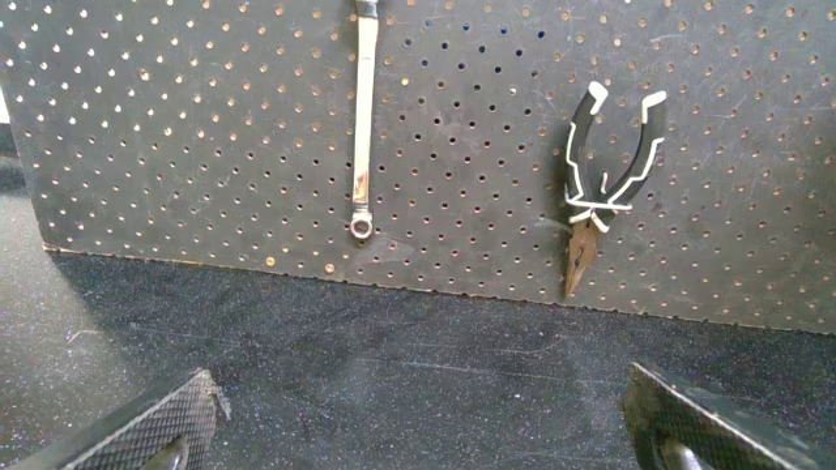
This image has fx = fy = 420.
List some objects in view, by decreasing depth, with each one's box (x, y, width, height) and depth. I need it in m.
- silver metal wrench: [350, 0, 29, 240]; 0.347 m
- black perforated pegboard: [0, 0, 836, 332]; 0.327 m
- black needle-nose pliers: [566, 81, 100, 215]; 0.304 m

